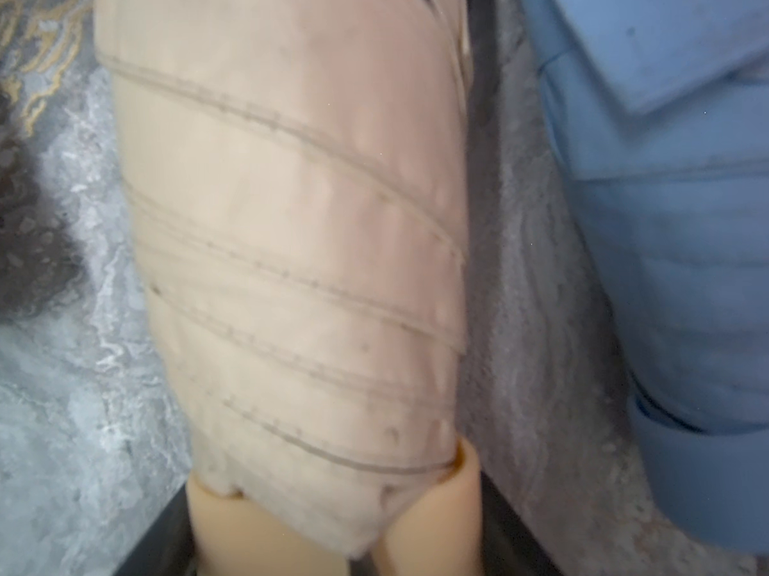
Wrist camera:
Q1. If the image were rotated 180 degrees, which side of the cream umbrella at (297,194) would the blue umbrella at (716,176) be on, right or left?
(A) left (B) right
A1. A

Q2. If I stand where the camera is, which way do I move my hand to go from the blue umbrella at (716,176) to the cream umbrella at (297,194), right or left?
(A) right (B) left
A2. B

